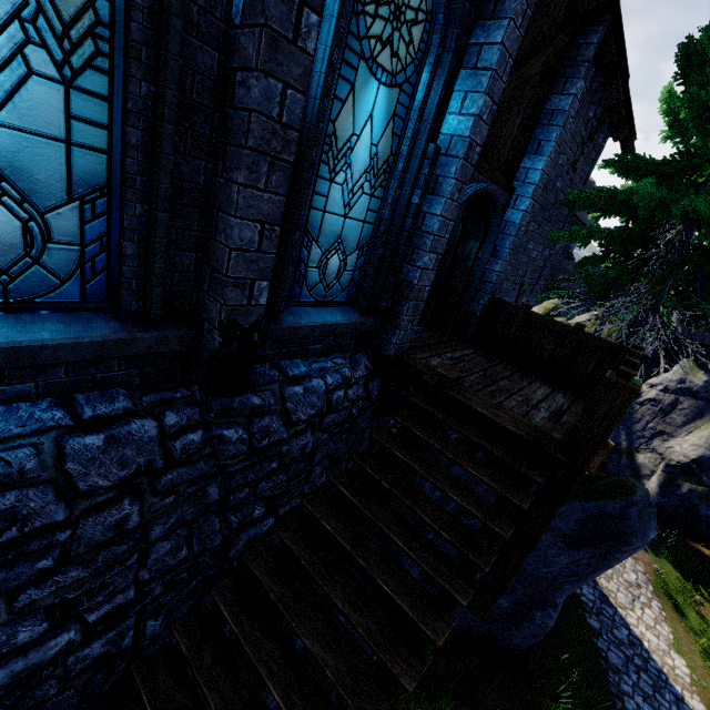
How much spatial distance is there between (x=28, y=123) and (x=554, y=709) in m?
14.4

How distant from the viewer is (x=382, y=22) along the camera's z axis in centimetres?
345

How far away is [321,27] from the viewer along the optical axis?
117 inches

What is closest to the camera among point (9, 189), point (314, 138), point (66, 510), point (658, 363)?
point (9, 189)

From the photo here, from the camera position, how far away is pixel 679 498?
18.2 metres

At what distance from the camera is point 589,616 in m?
11.9

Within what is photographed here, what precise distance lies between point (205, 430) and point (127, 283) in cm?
151

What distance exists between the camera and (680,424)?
19.8 meters

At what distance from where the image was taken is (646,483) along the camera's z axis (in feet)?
64.3

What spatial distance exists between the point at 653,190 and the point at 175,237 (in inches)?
321

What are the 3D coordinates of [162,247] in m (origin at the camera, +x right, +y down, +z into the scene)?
(-1.50, -0.83, 2.76)

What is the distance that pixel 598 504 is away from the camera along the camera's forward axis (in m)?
7.16

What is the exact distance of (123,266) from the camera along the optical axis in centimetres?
275

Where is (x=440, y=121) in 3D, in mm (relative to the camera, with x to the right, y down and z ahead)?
(1115, -3030, 4605)

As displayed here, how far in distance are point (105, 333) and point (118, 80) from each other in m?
1.71

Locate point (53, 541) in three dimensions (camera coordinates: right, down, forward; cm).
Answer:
(-219, 136, 258)

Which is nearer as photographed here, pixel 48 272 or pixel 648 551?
pixel 48 272

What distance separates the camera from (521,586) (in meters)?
7.89

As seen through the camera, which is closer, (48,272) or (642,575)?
(48,272)

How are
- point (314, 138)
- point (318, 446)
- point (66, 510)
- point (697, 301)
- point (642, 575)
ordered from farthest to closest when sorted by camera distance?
1. point (642, 575)
2. point (697, 301)
3. point (318, 446)
4. point (314, 138)
5. point (66, 510)

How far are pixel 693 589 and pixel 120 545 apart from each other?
20831mm

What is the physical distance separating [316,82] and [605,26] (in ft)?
19.6

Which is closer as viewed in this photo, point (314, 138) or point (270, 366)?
point (314, 138)
